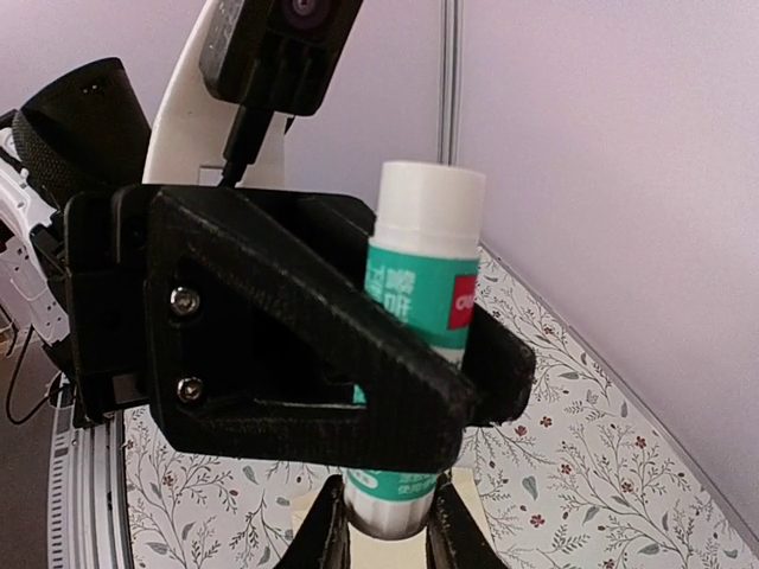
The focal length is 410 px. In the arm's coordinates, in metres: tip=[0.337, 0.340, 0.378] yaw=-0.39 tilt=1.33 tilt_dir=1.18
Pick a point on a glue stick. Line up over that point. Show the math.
Glue stick: pixel (422, 263)
Going straight down, the gripper lands at: (386, 488)
Error right in the image ≈ 0.007 m
Error up in the image ≈ 0.008 m
Image right, in the arm's axes = (cos(yaw), sin(yaw)) = (cos(-0.39), sin(-0.39)) = (0.925, -0.380)
Image up, in the arm's axes = (-sin(yaw), cos(yaw)) = (0.380, 0.925)
Move = error right * image right + error up * image up = 0.007 * (0.925, -0.380) + 0.008 * (0.380, 0.925) = (0.010, 0.005) m
Target = tip + move = (0.337, 0.340) + (0.010, 0.005) = (0.347, 0.345) m
Distance to move = sqrt(0.010^2 + 0.005^2) = 0.011 m
Lined up already (within 0.02 m)? 0.011 < 0.02, so yes
